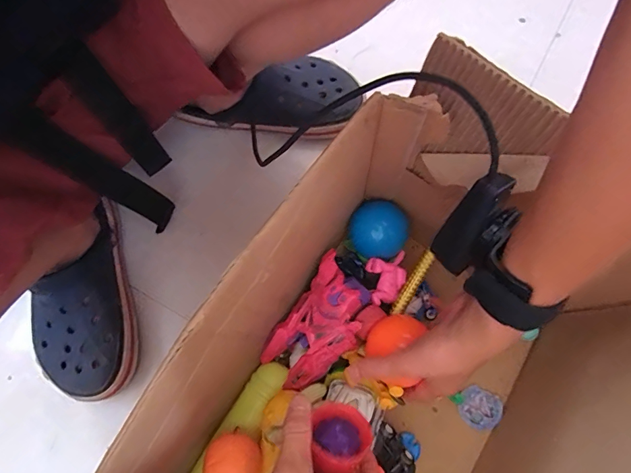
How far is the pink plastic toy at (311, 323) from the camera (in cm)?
40.8
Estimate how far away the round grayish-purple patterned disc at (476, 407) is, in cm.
44.0
